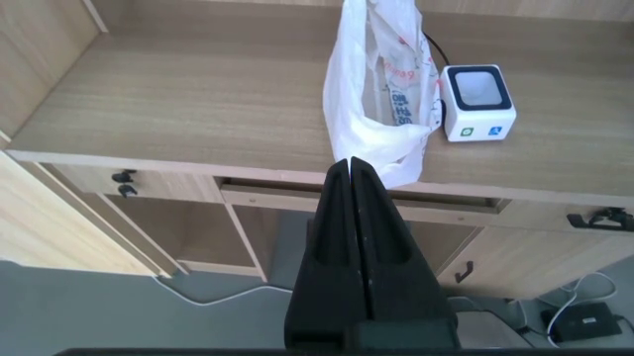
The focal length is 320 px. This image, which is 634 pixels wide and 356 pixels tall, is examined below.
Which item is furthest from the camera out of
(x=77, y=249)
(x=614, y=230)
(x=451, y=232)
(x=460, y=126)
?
(x=77, y=249)

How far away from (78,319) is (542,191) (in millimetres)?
1359

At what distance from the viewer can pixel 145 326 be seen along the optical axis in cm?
107.9

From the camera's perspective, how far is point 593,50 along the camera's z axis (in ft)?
2.211

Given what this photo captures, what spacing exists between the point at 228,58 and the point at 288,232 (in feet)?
2.461

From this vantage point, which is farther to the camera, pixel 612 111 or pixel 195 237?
pixel 195 237

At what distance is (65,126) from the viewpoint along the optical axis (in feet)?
1.768

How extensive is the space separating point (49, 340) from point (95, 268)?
268 mm

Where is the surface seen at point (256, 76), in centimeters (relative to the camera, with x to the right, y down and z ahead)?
(-11.4, -20.8, 61.4)

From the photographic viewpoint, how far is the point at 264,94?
23.04 inches

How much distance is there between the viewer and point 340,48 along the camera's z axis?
1.551 feet

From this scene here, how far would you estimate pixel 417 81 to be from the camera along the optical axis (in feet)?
1.826

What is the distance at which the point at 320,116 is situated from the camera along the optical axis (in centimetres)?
55.7

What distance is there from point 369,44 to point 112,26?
1.815ft

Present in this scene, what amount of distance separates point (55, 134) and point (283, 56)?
41.8 cm

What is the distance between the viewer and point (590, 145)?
0.529m

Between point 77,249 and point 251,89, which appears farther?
point 77,249

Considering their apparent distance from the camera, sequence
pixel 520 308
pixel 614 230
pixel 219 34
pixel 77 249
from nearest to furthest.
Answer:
1. pixel 614 230
2. pixel 219 34
3. pixel 77 249
4. pixel 520 308

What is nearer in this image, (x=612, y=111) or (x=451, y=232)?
(x=612, y=111)

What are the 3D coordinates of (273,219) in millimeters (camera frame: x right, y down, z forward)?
(-147, 114, 1128)

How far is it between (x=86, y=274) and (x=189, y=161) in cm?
100.4

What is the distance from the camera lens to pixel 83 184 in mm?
618

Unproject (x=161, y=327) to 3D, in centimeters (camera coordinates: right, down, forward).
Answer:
(-51.1, 46.8, 107.7)
